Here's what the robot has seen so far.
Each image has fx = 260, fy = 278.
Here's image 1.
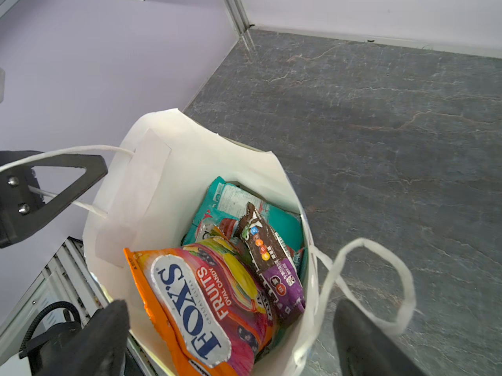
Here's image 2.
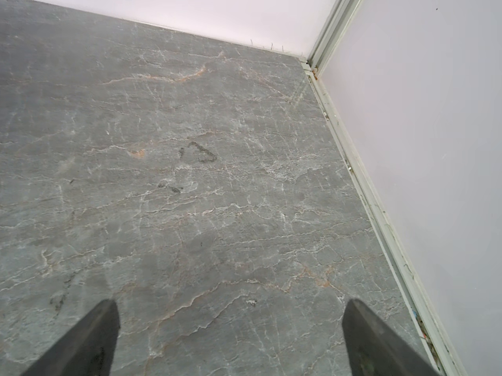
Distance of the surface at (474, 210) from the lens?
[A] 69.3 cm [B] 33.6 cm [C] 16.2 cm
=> B
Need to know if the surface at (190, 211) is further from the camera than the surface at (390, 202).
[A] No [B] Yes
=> A
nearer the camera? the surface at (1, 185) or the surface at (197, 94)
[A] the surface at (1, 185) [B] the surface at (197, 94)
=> A
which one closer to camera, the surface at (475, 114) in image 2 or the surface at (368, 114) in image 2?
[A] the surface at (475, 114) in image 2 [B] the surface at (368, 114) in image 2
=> A
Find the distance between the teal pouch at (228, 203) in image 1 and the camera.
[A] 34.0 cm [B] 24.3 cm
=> A
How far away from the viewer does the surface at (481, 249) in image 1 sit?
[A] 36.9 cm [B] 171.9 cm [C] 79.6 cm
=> A
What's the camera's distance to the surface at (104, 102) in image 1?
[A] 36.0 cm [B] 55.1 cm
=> B
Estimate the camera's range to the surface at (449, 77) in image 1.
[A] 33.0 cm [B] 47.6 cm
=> B
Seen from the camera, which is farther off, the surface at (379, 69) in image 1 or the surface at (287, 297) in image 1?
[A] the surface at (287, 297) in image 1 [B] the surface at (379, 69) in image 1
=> B
